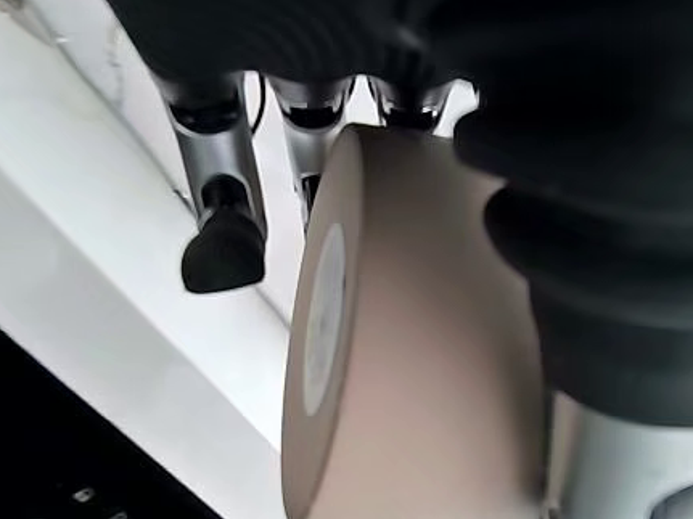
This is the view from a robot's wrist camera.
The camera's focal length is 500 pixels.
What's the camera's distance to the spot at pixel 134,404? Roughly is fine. 8in
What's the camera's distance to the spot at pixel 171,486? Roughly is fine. 10in
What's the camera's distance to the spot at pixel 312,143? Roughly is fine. 5in
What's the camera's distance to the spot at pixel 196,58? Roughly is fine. 3in
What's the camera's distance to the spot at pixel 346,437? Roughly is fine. 3in
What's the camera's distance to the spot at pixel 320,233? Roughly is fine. 5in
